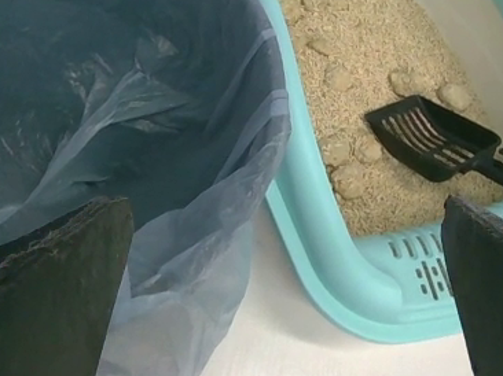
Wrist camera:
Input: If you covered the half of the photo that doesn't show the bluish bag liner, which half would stay visible, right or left? Return JSON.
Output: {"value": "left"}
Input: Would a small pan to the left move the bluish bag liner closer to the edge of the picture? Return JSON.
Output: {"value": "no"}
